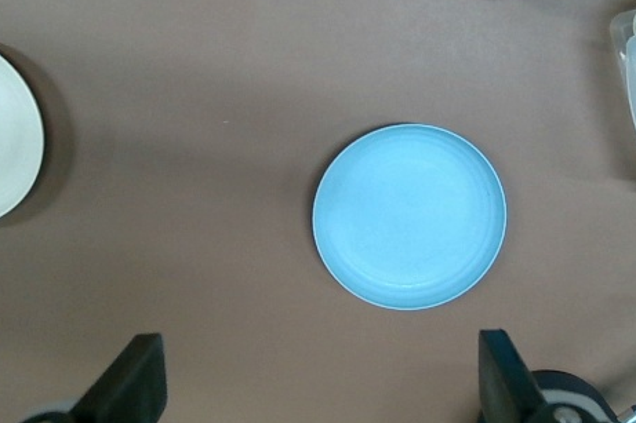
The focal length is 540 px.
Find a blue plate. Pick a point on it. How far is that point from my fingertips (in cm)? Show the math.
Where the fingertips would meet: pixel (324, 338), depth ~ 16.4 cm
Blue plate: pixel (409, 207), depth ~ 56.2 cm
Forward = object depth - fingertip depth = 56.2 - 16.4 = 39.8 cm
Right of the fingertips ~ 6.3 cm
Down from the fingertips ~ 0.7 cm
Distance = sqrt(forward**2 + right**2 + down**2) = sqrt(39.8**2 + 6.3**2 + 0.7**2) = 40.3 cm
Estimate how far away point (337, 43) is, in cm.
53.4
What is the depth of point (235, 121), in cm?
54.7
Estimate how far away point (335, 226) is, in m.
0.561
